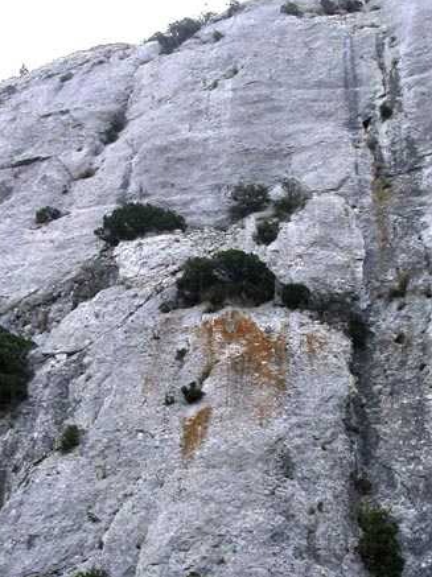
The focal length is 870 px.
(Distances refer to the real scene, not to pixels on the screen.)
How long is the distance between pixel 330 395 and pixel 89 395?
717cm

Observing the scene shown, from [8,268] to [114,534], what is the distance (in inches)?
570

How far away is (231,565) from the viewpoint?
1909cm

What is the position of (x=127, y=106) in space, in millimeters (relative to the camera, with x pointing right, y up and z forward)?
(-4310, 8875, 42573)

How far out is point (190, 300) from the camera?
27.3m

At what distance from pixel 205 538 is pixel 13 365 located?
10072mm

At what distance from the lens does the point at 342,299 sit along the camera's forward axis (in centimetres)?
2625

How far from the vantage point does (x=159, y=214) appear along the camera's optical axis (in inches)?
1255

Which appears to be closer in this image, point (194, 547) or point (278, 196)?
point (194, 547)

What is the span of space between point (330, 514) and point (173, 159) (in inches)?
741

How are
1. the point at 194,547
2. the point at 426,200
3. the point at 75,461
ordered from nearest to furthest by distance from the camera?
the point at 194,547 → the point at 75,461 → the point at 426,200

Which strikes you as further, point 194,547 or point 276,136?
point 276,136

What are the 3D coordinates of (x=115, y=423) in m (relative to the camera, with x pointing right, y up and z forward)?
(-2.77, -3.72, 23.94)

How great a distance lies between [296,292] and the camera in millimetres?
26062

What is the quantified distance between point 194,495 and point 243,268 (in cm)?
850

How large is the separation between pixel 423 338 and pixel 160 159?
50.6 feet

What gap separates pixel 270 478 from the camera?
2085cm

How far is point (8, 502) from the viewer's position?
76.9ft

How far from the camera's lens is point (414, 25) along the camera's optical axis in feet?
126

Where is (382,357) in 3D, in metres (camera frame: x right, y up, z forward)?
(4.72, -1.95, 24.57)

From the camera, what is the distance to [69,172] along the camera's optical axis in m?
38.1

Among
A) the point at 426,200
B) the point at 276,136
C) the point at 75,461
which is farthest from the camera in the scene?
the point at 276,136

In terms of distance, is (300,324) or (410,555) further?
(300,324)
